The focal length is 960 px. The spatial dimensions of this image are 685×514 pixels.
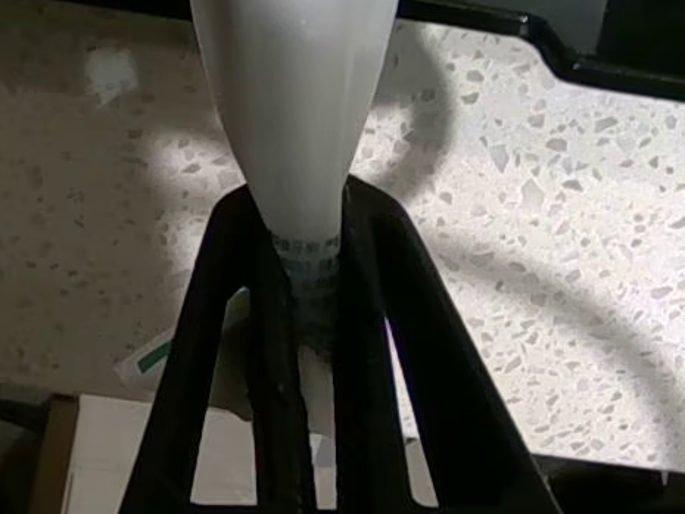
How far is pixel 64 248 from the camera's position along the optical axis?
22.6 cm

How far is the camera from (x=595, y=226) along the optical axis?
0.783 feet

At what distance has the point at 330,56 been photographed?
10.3cm

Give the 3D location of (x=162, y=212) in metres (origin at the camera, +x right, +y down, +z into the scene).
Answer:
(-0.043, -0.010, 0.224)

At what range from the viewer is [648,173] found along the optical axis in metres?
0.231

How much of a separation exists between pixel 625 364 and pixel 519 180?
0.223 feet

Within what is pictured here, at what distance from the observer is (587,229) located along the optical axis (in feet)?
0.782

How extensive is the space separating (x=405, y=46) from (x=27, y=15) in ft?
0.261

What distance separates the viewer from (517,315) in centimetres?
25.2

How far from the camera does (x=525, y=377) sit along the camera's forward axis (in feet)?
0.868

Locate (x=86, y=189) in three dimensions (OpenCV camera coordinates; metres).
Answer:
(-0.060, -0.016, 0.218)

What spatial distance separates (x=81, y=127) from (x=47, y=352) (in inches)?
2.65

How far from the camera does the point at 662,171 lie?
0.231m

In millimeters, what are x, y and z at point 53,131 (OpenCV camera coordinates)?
(-65, -28, 208)

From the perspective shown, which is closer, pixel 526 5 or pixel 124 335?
pixel 526 5

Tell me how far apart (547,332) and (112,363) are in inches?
4.46

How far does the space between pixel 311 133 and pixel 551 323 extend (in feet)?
0.526

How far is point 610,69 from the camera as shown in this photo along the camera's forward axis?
0.528 feet

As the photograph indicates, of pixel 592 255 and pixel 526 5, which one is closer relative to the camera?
pixel 526 5
